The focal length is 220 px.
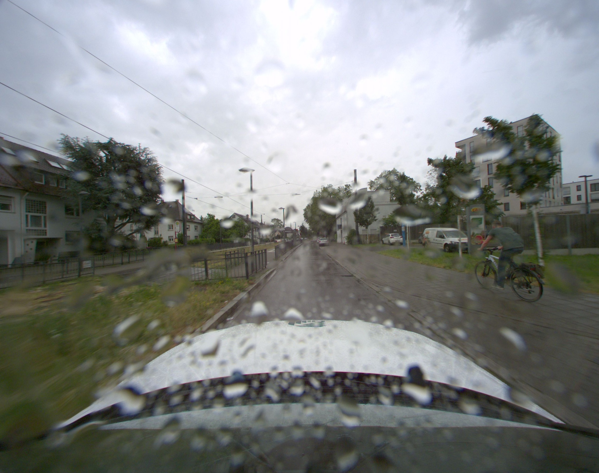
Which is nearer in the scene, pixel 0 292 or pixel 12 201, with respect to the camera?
pixel 0 292

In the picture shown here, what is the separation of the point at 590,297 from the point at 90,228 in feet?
104

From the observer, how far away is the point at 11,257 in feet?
62.1

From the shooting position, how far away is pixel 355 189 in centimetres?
3313

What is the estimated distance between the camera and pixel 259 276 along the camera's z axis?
8.18 m

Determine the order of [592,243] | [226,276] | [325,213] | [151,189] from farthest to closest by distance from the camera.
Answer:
[325,213] → [151,189] → [592,243] → [226,276]

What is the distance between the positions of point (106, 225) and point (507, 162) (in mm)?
31095

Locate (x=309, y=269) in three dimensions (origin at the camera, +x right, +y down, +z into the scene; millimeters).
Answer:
(272, 1625, 10721)

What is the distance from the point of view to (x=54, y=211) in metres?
22.0

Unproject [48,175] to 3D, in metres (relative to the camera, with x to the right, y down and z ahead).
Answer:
(-25.00, -5.73, 21.95)

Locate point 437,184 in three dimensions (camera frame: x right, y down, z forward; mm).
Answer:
(6652, -2472, 11110)

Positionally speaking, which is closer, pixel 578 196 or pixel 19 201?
pixel 19 201

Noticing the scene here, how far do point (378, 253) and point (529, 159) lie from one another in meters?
10.8

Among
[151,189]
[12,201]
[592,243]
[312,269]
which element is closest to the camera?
[312,269]

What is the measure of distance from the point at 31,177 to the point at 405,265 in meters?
32.5

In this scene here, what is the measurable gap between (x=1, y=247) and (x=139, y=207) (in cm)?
1030

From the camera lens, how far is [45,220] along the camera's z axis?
21435 mm

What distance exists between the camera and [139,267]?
1438 centimetres

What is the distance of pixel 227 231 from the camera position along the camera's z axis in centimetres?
6211

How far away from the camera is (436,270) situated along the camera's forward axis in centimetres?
857

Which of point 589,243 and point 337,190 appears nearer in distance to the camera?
point 589,243

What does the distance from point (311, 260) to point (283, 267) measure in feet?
13.7

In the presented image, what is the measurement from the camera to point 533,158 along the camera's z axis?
7085 millimetres
